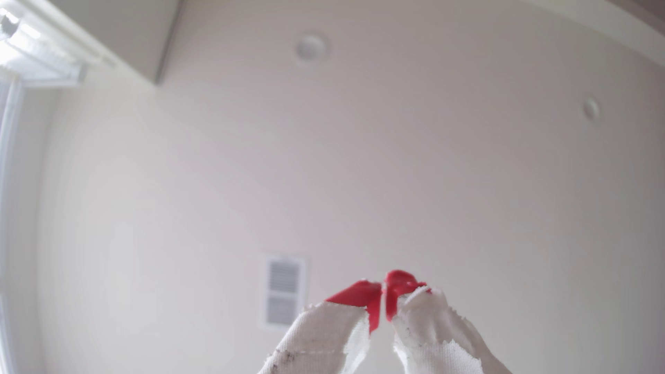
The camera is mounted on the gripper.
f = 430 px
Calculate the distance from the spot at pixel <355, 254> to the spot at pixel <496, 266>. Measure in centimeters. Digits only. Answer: 77.3
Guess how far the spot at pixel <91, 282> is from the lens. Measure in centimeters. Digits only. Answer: 208.9
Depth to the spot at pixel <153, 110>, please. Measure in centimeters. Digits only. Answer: 215.1
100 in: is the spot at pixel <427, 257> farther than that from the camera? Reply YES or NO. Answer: NO.
